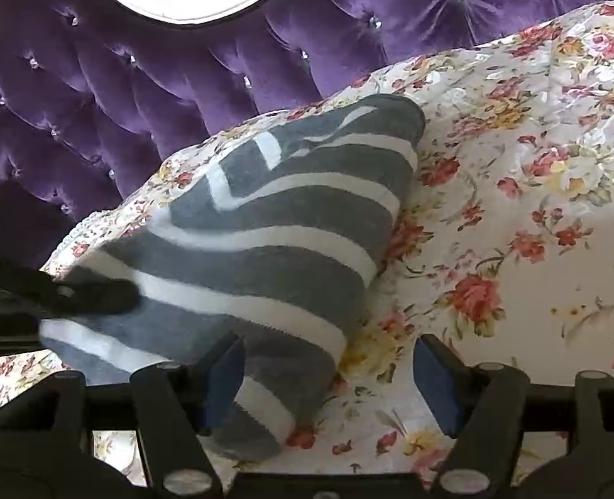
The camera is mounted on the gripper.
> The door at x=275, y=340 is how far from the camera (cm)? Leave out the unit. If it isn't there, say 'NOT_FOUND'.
NOT_FOUND
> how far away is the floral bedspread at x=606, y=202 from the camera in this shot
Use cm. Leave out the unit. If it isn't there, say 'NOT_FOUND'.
17.0
